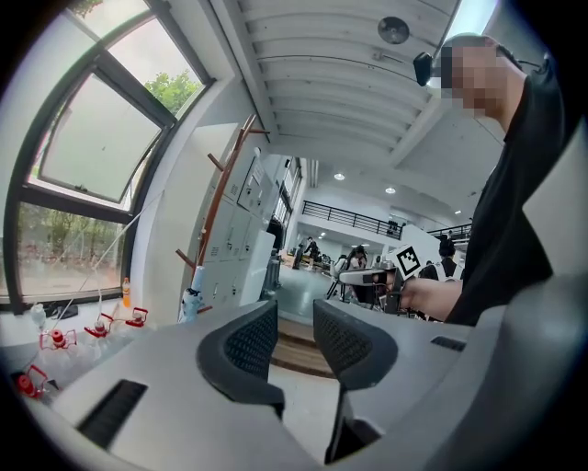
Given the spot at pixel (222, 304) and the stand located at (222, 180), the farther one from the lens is the spot at pixel (222, 304).
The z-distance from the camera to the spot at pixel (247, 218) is 4 ft.
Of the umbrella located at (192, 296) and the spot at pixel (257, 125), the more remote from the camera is the spot at pixel (257, 125).
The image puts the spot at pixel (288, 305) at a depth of 8 ft.
